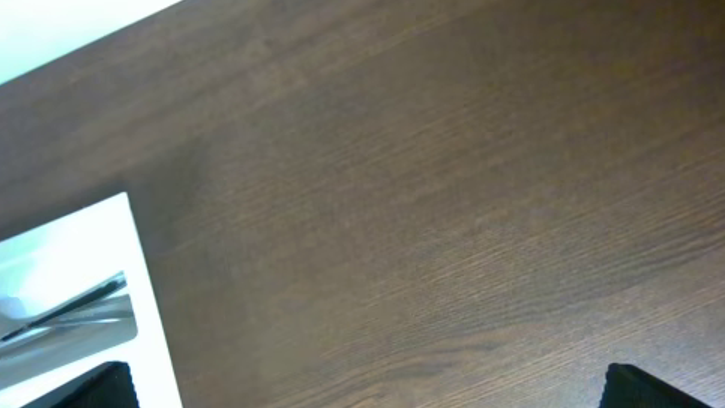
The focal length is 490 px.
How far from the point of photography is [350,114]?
1.436 ft

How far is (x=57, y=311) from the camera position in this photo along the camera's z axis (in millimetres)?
418

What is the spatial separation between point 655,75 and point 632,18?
0.188ft

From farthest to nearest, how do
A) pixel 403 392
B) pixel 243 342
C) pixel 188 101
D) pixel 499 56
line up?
pixel 188 101
pixel 499 56
pixel 243 342
pixel 403 392

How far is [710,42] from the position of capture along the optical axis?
0.410 metres

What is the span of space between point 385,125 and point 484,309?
0.177 meters

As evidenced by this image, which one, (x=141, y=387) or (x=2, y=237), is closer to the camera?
(x=141, y=387)

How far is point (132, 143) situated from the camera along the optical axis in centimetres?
45.9

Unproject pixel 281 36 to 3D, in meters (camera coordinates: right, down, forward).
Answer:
(-0.078, -0.160, 0.467)

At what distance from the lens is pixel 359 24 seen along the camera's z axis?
45.9 centimetres

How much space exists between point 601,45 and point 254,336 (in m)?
0.387

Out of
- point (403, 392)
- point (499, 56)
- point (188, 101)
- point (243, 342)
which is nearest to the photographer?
point (403, 392)

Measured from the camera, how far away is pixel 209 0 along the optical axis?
1.601 ft

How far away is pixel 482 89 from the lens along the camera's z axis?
427 millimetres

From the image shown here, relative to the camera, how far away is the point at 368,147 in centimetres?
42.8

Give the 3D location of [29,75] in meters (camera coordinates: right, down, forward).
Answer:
(-0.340, -0.131, 0.494)

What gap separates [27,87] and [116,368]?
519 mm

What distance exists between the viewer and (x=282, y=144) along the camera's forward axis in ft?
1.441

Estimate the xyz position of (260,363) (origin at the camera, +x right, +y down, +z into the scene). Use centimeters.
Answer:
(-8.3, 13.0, 39.4)

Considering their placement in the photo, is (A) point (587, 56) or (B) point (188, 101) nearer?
(A) point (587, 56)

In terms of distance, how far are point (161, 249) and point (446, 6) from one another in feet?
1.117

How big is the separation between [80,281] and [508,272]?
0.365 metres
